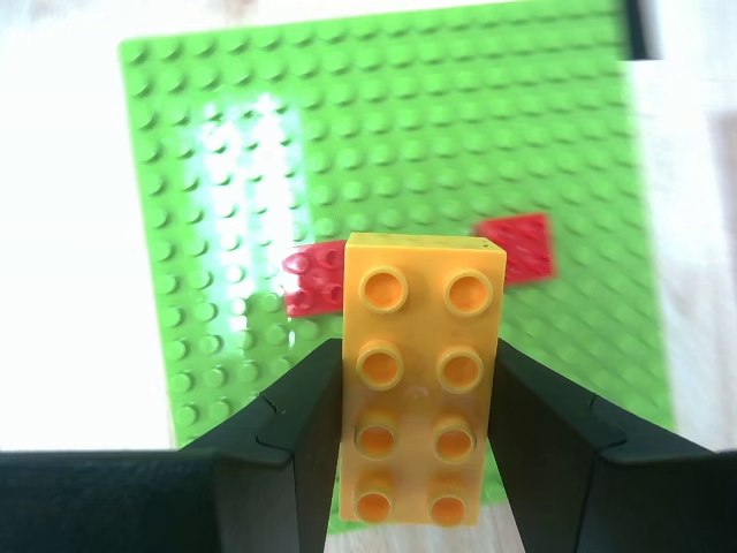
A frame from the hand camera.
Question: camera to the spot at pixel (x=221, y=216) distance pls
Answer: around 0.224 metres

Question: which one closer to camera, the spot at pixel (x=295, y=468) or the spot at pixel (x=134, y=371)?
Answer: the spot at pixel (x=295, y=468)

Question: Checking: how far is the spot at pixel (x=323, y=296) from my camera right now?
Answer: around 0.214 metres

